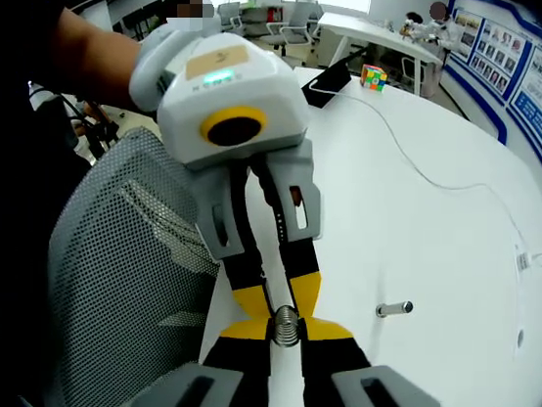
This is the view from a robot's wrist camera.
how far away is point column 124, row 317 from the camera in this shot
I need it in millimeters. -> 143mm
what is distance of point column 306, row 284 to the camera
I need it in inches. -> 4.7in
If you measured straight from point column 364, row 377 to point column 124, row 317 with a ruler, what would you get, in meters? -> 0.211m
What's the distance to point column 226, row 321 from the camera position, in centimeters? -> 19.4cm
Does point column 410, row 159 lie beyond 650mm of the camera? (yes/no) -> no
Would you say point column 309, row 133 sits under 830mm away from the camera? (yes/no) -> yes
